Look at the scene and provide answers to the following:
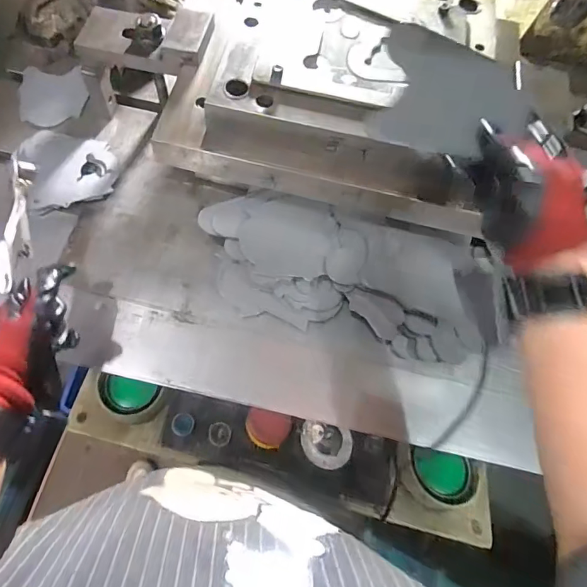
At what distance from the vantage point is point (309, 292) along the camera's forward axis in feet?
1.87

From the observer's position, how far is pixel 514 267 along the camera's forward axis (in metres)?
0.37

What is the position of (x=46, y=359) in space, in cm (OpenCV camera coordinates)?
(-25.3, 6.6, 43.2)

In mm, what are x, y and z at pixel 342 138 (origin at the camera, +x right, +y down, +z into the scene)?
(54, -176, 481)

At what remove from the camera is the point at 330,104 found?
0.47m

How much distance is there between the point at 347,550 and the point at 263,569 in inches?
2.24

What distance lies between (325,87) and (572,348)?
33.6 centimetres

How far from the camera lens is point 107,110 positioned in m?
0.65

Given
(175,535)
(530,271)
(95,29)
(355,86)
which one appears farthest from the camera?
(95,29)

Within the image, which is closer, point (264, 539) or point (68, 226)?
point (264, 539)

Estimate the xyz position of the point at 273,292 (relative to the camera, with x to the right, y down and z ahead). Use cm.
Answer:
(-2.8, -0.5, 56.3)

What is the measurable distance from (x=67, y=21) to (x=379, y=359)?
0.75 meters

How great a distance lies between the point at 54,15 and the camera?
25.79 inches

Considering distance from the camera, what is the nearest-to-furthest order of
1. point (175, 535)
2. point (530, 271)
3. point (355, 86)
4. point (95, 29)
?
point (175, 535), point (530, 271), point (355, 86), point (95, 29)

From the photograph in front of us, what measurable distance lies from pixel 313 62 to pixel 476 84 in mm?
177

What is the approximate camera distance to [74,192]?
1.946 feet

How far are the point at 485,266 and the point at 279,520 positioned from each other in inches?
9.91

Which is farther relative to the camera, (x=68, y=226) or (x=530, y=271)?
(x=68, y=226)

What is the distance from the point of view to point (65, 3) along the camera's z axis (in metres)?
0.65

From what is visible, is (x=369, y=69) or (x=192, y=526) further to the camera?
(x=369, y=69)

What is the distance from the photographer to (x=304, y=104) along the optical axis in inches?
18.41

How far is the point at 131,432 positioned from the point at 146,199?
0.32m

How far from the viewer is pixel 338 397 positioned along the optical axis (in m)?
0.59
